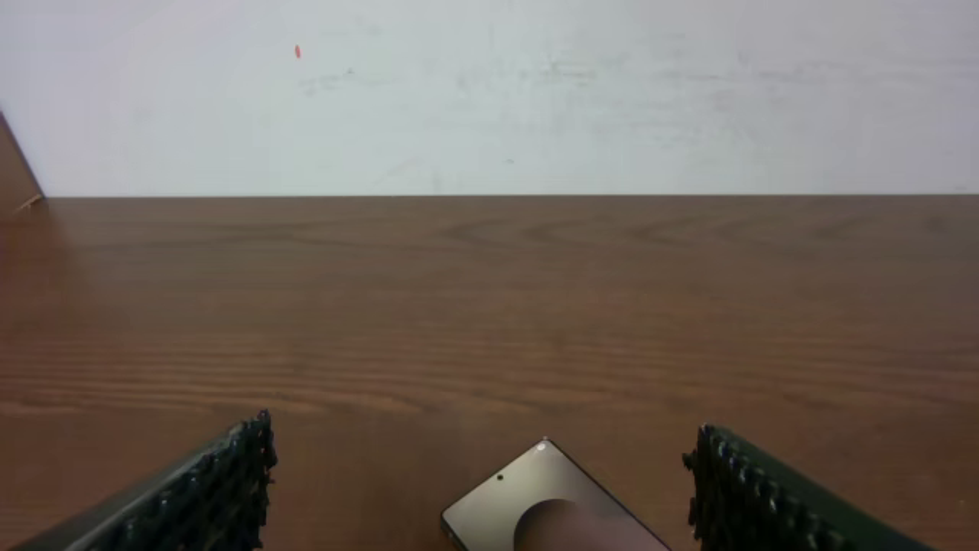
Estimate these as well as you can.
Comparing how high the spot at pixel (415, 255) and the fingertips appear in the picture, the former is higher.
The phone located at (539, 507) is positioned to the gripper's right.
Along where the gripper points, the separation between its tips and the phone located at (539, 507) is 0.105 m.
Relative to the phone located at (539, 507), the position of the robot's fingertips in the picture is higher.
